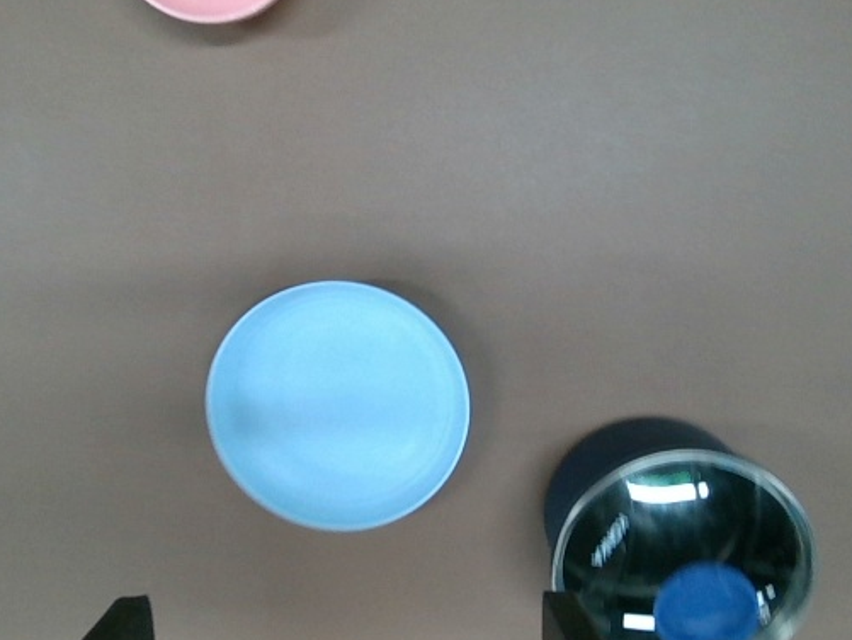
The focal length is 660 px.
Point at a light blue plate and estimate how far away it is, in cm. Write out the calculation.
Location: (340, 400)
Endpoints: (206, 405), (468, 405)
Size in the image = 468 - 206 = 262 px
Physical size ~ 19.9 cm
Depth = focal length * physical size / size in the image = 660 * 19.9 / 262 = 50.1 cm
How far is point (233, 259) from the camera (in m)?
0.499
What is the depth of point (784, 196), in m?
0.451
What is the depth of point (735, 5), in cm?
42.7
